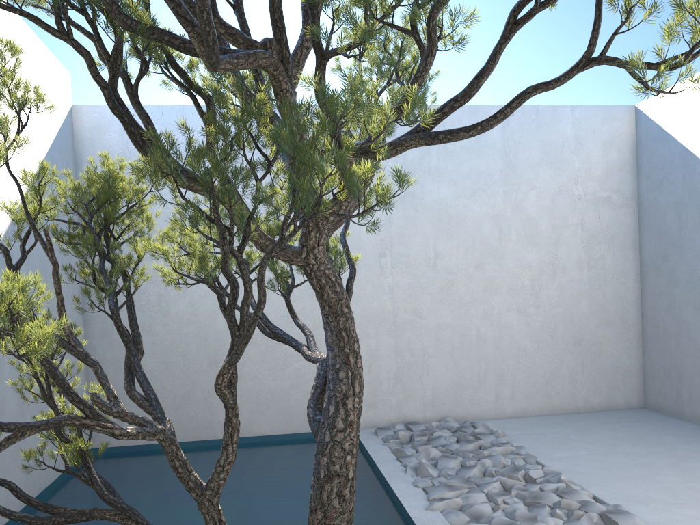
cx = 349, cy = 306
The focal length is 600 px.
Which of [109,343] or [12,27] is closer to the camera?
[12,27]

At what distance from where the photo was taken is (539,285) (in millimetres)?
5386

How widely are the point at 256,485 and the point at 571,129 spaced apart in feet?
13.3

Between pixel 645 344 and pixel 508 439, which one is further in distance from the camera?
pixel 645 344

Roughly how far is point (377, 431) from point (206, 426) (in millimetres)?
1419

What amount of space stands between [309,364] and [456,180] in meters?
2.04

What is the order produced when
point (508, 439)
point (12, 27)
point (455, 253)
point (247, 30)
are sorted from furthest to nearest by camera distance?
point (455, 253) > point (508, 439) > point (12, 27) > point (247, 30)

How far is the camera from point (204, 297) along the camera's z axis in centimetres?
498

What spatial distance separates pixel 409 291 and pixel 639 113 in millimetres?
2628

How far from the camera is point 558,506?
317cm

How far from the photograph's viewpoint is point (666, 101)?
5050 mm

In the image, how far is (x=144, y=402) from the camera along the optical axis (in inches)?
88.6

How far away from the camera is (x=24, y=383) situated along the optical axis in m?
2.36

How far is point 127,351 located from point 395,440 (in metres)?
2.76

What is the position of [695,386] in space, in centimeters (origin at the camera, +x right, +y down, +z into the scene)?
(278, 65, 487)

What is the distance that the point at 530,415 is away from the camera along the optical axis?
5396 mm

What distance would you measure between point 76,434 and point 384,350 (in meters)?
3.15

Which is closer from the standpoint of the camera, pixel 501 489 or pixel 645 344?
pixel 501 489

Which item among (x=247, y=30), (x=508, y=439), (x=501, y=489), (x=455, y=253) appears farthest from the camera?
(x=455, y=253)

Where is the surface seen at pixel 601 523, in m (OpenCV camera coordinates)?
(1.22, 1.06, 2.95)

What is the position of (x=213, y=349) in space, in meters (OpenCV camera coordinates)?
(-1.13, 0.36, 5.00)

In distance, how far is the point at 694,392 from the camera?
4885mm

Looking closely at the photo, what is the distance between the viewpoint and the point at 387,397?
5212 millimetres
